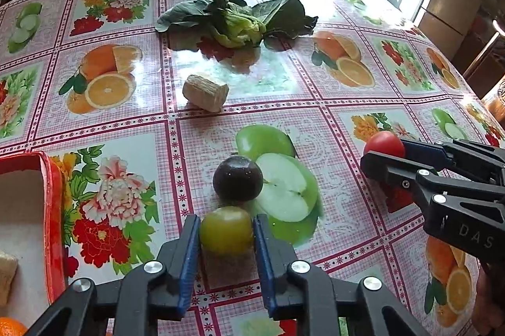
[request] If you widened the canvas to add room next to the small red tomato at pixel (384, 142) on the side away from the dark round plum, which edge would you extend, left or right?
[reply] right
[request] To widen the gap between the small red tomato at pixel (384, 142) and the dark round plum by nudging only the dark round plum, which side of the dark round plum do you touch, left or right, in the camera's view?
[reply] right
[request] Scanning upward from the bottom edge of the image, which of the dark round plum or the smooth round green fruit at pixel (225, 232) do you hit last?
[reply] the dark round plum
